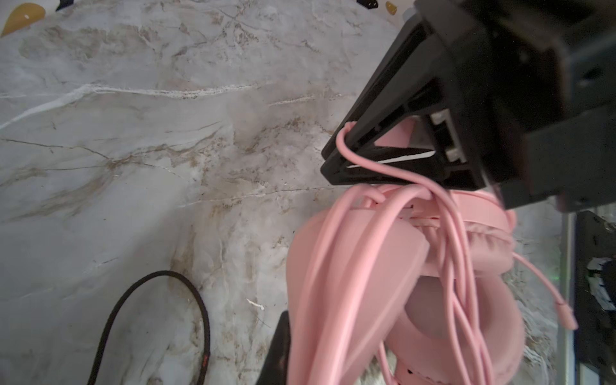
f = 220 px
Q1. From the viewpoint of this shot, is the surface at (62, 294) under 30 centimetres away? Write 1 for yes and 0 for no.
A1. 1

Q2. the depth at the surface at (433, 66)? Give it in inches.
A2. Looks like 2.8 inches.

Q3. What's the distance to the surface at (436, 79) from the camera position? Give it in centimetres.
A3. That's 7.4 centimetres.

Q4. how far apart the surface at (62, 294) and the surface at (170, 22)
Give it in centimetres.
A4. Best guess: 32.8 centimetres.

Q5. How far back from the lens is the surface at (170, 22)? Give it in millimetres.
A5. The camera is 299 millimetres from the surface at (170, 22).

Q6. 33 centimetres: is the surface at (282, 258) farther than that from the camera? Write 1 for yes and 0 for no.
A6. 0

